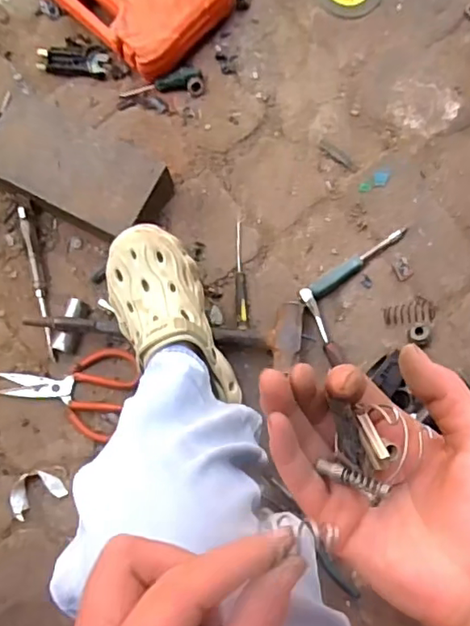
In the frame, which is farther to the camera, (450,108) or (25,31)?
(25,31)

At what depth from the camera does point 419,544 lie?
232mm

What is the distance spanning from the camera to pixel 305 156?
850mm

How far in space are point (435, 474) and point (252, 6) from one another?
0.83 meters

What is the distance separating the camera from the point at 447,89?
0.84 m

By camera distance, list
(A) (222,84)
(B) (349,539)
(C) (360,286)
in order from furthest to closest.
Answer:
(A) (222,84) → (C) (360,286) → (B) (349,539)

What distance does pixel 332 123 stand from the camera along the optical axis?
2.802ft

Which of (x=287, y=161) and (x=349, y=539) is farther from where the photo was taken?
(x=287, y=161)

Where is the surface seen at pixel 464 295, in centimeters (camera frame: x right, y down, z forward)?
(32.5, -2.4, 77.4)

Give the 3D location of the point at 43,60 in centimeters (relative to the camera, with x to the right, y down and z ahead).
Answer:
(-25.2, -33.2, 90.6)

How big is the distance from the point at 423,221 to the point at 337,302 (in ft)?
0.55

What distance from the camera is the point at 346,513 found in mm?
248

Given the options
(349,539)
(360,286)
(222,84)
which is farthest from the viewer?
(222,84)

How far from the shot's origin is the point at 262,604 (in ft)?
0.62

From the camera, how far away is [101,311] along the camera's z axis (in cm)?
82.4

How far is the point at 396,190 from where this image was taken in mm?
819

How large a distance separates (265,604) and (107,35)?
2.774 feet

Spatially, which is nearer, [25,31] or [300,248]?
[300,248]

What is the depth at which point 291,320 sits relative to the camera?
75.5 centimetres

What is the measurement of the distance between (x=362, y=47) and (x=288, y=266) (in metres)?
0.33

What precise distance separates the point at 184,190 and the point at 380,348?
0.35 meters

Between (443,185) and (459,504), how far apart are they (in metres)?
0.67

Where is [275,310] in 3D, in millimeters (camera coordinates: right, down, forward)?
(60, 1, 790)
